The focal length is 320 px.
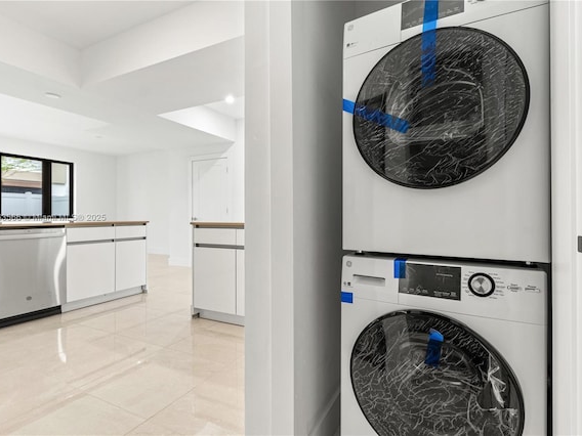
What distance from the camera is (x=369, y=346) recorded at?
3.44 feet

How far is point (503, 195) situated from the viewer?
902 millimetres

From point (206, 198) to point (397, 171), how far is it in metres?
5.84

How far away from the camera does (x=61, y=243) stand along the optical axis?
3.33 m

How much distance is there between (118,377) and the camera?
77.7 inches

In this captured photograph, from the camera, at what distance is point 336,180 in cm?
144

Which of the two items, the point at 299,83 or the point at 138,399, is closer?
the point at 299,83

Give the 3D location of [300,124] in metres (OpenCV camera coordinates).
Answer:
(0.04, -0.32, 1.11)

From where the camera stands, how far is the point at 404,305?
1.00 meters

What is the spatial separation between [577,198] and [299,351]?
875 millimetres

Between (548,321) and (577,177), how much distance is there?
47cm

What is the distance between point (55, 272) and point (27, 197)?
5.11 m

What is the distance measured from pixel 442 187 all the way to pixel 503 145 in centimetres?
20

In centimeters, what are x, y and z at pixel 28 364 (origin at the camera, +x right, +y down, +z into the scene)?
(-171, 96, 217)

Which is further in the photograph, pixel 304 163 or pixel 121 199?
pixel 121 199

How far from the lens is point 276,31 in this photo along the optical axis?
3.48 ft

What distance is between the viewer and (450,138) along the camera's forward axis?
37.7 inches

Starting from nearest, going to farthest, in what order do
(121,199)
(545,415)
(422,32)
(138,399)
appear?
(545,415), (422,32), (138,399), (121,199)

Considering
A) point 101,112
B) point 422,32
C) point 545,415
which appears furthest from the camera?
point 101,112

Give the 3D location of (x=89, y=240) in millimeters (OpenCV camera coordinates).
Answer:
(-2159, 237, 3552)

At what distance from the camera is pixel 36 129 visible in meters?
6.02

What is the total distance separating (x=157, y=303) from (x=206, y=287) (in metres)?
1.01

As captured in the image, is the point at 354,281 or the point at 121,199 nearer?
the point at 354,281
